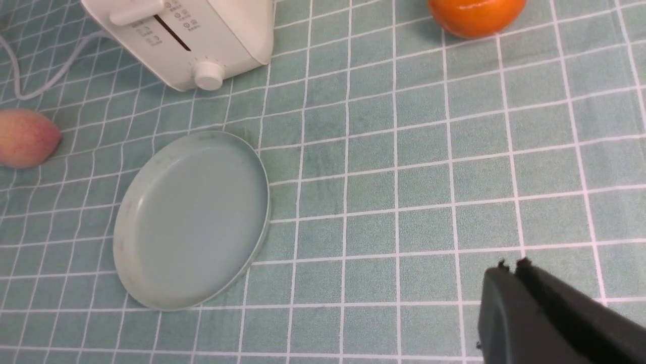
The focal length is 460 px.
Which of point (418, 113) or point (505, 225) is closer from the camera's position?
point (505, 225)

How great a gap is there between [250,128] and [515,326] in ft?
1.447

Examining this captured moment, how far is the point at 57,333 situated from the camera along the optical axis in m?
0.505

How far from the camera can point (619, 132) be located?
0.351 meters

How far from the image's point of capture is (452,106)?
1.356 ft

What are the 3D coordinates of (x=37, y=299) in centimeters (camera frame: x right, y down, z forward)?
(-34.5, 12.7, 53.7)

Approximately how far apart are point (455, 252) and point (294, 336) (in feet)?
0.505

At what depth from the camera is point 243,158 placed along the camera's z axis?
47.9cm

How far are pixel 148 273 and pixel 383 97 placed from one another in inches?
11.89

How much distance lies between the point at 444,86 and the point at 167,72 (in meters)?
0.288

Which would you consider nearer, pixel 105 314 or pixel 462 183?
pixel 462 183

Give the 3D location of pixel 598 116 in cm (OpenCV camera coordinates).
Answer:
(20.9, -5.8, 36.1)

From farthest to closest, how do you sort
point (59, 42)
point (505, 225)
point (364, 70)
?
point (59, 42)
point (364, 70)
point (505, 225)

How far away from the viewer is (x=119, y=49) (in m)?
0.647

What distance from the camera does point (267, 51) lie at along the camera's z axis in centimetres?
49.3

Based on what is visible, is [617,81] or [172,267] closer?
[617,81]

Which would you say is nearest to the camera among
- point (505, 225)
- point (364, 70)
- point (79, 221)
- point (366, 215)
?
point (505, 225)

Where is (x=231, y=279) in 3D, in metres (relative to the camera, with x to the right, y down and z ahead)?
(-0.095, 0.084, 0.431)

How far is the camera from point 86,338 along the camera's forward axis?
1.595 feet

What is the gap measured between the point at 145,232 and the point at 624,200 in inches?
17.73

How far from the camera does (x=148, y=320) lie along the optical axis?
462 millimetres

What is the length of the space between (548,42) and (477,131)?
0.100 metres

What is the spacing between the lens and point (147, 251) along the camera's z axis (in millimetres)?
491
